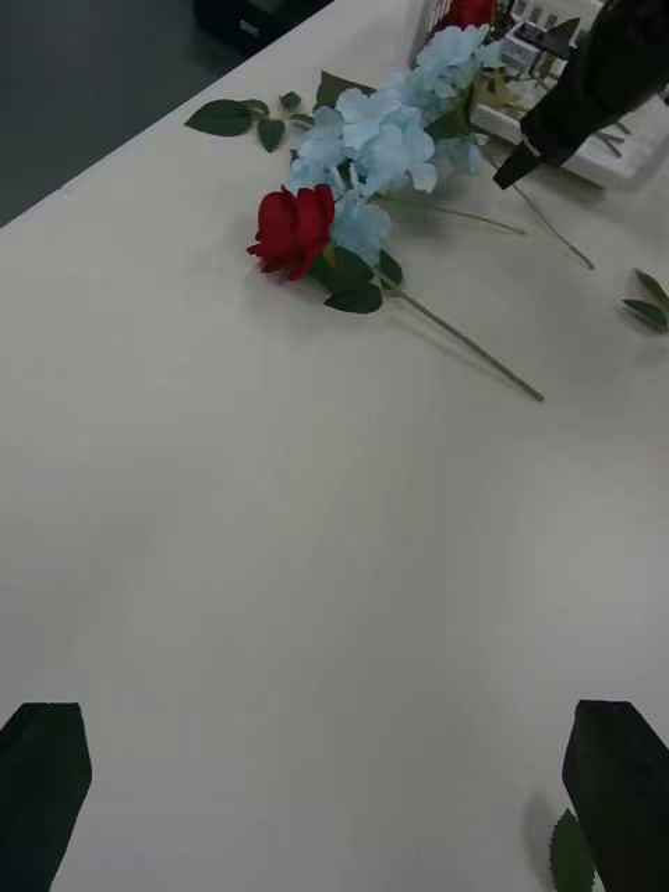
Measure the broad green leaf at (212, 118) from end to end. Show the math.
True span ~ 6.8 cm
Endpoints: (191, 118), (251, 118)
Apparent span = 251 - 191 = 60 px
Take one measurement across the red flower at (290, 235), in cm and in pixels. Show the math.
True span ~ 7.0 cm
Endpoints: (282, 268), (303, 188)
Apparent span = sqrt((303 - 282)**2 + (268 - 188)**2) = 83 px
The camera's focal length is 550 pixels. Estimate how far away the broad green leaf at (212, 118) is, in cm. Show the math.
Depth = focal length * true span / apparent span = 550 * 6.8 / 60 = 62.3 cm
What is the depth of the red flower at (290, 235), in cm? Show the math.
Depth = focal length * true span / apparent span = 550 * 7.0 / 83 = 46.4 cm
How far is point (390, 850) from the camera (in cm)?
31.6
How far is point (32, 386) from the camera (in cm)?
41.2
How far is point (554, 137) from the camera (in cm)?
54.6
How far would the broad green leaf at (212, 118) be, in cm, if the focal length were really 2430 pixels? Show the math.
Depth = focal length * true span / apparent span = 2430 * 6.8 / 60 = 275.4 cm
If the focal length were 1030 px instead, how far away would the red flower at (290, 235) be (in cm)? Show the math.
Depth = focal length * true span / apparent span = 1030 * 7.0 / 83 = 86.9 cm
